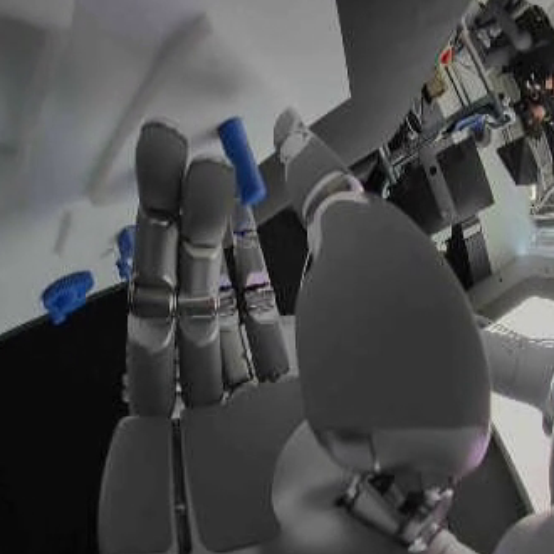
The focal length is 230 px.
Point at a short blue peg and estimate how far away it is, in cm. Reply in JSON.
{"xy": [240, 158], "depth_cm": 12.1}
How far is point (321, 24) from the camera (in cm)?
9.6
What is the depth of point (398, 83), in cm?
21.8
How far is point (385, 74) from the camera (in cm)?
18.5
